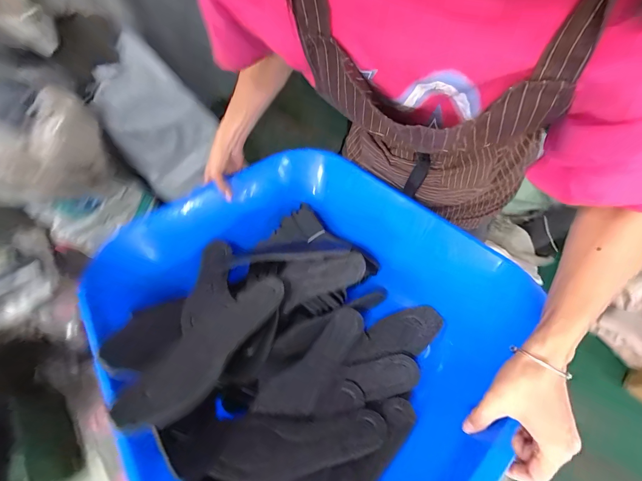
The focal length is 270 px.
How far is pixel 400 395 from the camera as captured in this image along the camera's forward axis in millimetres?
427

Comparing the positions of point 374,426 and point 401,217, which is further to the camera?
point 401,217

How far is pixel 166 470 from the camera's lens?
27.7 centimetres

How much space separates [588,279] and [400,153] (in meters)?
0.28

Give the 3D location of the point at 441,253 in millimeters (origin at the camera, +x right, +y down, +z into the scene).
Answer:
(222, 24, 504)

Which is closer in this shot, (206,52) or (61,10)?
(61,10)

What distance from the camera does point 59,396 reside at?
508 millimetres

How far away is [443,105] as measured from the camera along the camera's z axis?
9.93 inches

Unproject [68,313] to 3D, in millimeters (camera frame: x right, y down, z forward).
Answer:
(-513, 149, 556)

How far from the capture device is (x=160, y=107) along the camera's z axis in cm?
106.5

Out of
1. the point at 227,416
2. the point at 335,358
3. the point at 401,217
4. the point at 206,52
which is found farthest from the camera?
the point at 206,52

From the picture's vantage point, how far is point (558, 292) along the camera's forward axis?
292mm

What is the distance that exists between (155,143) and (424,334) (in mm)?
1135

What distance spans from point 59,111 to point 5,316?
792 millimetres

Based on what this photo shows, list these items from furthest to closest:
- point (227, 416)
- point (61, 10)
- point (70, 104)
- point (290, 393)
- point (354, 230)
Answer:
point (61, 10), point (70, 104), point (354, 230), point (290, 393), point (227, 416)

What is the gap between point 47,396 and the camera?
1.609 ft

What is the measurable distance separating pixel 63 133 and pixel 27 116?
9.0cm

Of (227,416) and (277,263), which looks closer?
(227,416)

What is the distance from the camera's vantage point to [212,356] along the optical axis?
359 mm

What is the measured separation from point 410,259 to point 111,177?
44.53 inches

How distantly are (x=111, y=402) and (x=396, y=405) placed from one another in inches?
14.55

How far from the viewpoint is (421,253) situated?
0.52 m

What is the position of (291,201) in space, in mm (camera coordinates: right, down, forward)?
(-68, -89, 622)
